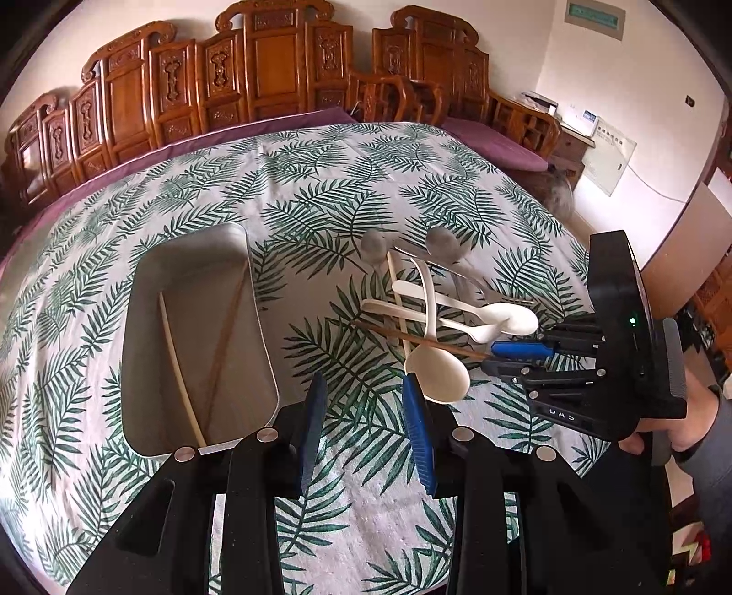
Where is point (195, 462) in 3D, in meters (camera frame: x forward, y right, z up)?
(0.062, -0.049, -0.044)

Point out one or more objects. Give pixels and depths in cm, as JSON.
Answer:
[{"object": "gray tray", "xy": [137, 321], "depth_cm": 18.8}]

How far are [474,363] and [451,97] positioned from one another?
1530 mm

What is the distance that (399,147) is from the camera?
1.732 ft

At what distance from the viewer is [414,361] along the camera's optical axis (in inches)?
9.01

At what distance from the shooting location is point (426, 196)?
402 mm

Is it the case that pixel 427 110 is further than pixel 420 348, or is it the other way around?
pixel 427 110

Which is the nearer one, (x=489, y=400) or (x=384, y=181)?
(x=489, y=400)

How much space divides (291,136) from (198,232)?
434 mm

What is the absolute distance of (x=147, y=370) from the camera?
183 millimetres

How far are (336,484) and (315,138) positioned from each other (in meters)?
0.620

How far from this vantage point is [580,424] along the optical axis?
0.130 metres

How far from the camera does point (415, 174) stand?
451 mm

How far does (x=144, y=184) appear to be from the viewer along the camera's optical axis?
40.9 cm

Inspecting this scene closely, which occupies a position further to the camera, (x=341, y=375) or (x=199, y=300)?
(x=199, y=300)

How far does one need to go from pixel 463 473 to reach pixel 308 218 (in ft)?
1.121

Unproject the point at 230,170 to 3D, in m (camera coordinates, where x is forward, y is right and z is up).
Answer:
(0.425, -0.246, 0.256)

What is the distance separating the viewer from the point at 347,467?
0.182 m
